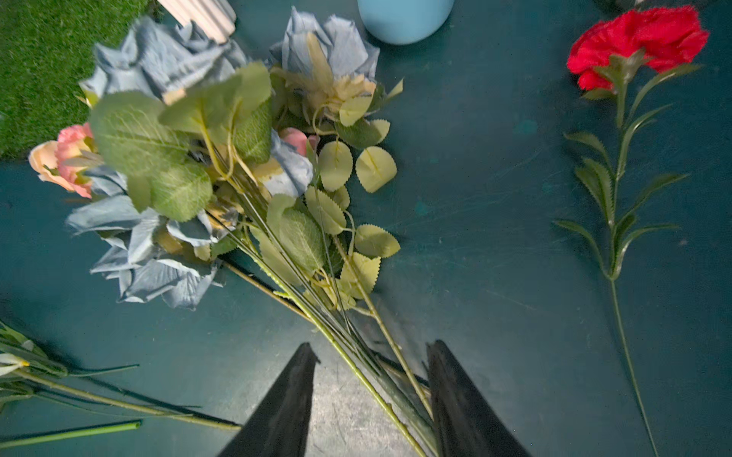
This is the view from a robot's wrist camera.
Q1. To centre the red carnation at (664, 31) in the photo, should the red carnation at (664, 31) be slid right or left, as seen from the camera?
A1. left

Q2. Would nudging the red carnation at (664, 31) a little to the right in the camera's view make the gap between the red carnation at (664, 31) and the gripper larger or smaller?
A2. larger

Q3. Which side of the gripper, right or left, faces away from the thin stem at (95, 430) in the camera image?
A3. right

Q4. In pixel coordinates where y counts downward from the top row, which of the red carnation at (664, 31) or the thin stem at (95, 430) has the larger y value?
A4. the thin stem

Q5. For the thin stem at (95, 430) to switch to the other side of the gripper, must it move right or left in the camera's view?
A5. right

